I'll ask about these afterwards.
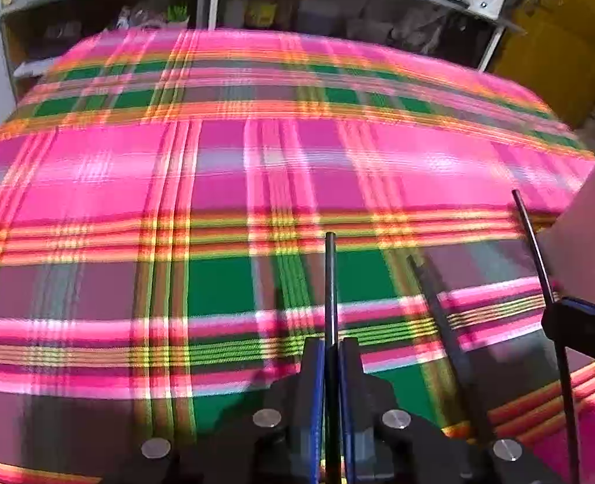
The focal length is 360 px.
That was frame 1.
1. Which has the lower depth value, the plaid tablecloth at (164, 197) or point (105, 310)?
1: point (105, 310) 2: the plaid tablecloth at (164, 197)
1
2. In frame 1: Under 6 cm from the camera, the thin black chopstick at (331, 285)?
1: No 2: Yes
1
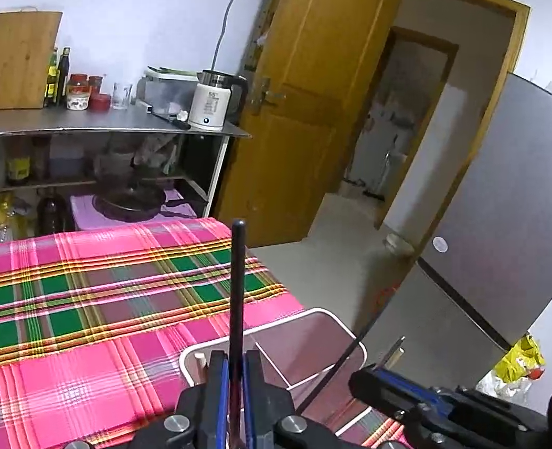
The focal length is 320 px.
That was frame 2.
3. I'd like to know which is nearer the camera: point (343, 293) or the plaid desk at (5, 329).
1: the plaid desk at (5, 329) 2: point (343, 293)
1
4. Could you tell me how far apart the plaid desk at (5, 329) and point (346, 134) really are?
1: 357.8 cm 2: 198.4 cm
2
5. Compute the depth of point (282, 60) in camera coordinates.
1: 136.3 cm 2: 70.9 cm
1
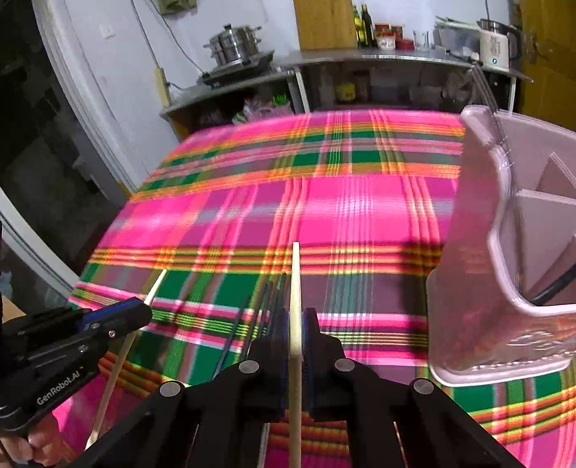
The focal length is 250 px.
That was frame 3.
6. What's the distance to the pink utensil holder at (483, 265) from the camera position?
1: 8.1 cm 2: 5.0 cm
1
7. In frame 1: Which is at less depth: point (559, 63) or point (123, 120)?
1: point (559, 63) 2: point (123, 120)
2
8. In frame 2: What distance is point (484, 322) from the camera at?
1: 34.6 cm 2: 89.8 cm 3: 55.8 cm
2
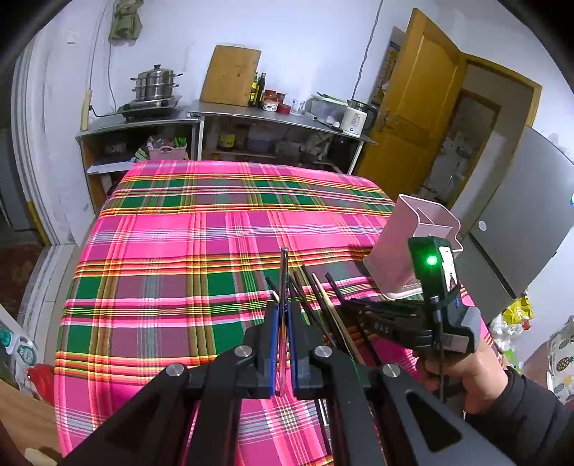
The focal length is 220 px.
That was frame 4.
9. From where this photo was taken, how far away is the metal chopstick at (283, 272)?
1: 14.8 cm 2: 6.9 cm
1
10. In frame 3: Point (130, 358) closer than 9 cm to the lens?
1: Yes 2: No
2
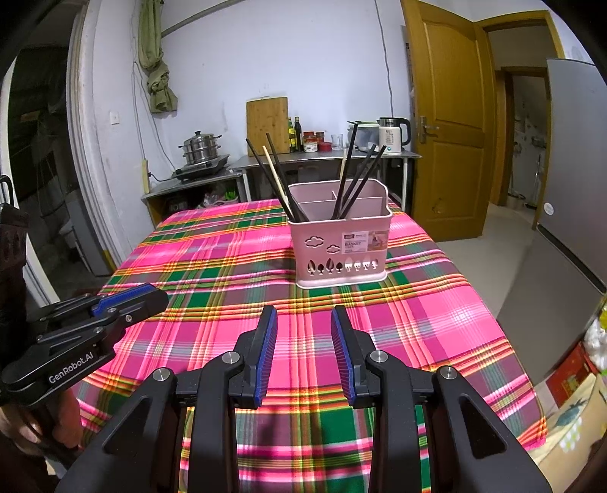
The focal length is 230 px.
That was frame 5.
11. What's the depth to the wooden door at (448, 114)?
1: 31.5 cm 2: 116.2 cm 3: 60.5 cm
2
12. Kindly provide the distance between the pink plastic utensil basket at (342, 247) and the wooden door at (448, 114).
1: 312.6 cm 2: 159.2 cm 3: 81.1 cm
2
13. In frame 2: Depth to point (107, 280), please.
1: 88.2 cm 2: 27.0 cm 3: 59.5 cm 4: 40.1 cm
4
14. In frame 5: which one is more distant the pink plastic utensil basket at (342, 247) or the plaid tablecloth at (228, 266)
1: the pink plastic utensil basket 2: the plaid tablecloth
2
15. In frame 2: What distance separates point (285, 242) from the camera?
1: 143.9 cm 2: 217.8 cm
2
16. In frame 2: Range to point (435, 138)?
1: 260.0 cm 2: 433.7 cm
1
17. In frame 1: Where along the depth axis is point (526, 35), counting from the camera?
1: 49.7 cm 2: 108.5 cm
2
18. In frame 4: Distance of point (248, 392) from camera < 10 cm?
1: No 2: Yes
2
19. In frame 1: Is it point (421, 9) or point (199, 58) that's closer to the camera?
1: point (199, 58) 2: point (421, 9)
1
